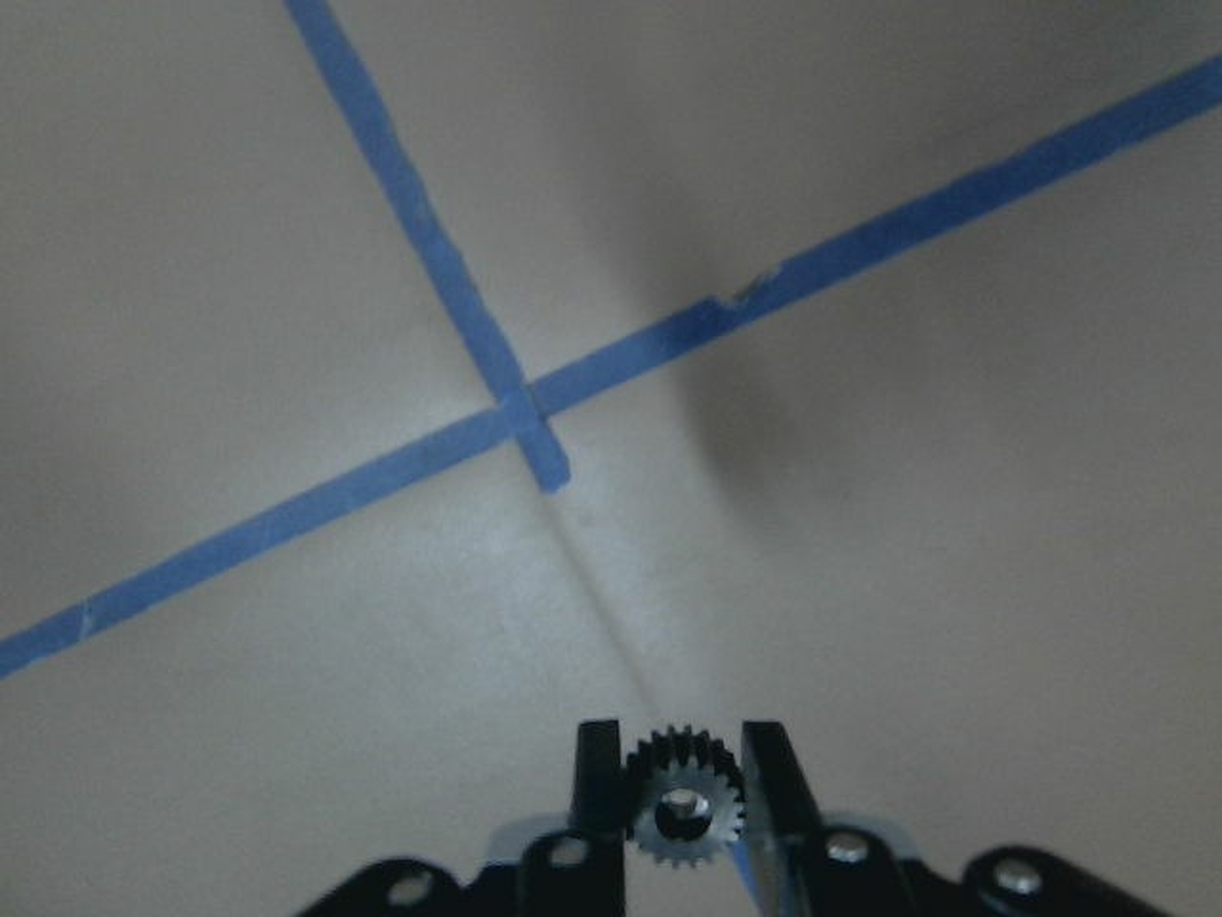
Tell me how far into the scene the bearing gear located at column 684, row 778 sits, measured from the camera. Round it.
Approximately 5 inches.
